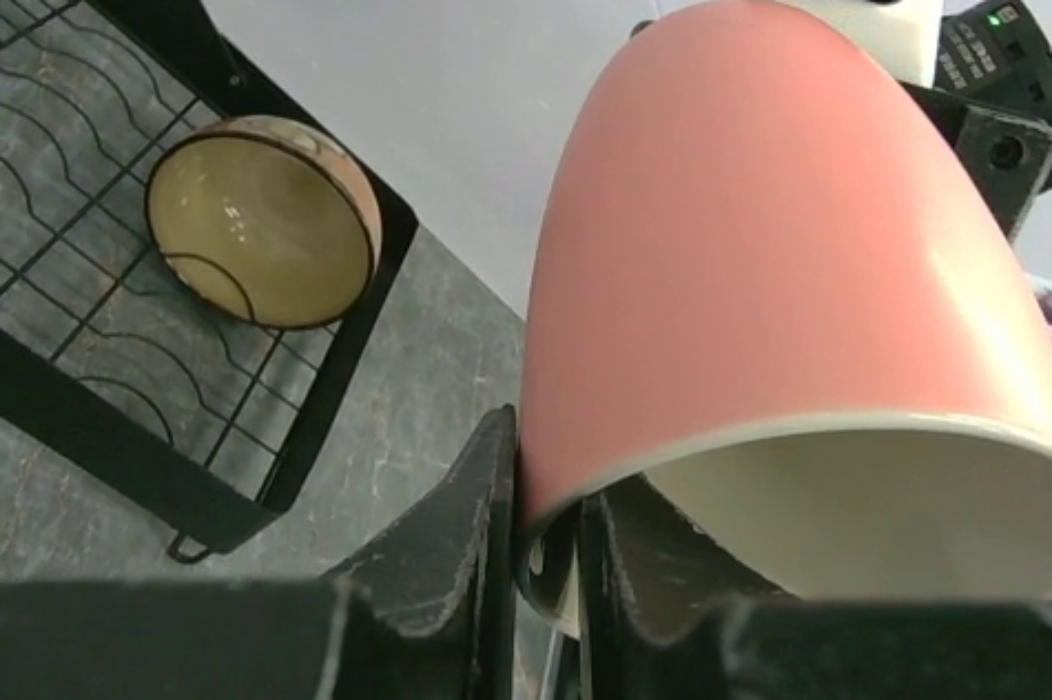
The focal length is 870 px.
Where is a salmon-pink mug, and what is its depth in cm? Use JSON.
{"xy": [785, 322], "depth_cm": 10.1}
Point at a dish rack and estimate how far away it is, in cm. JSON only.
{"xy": [23, 67], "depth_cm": 51.2}
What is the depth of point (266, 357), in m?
0.520
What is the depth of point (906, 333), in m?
0.099
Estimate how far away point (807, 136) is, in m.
0.125
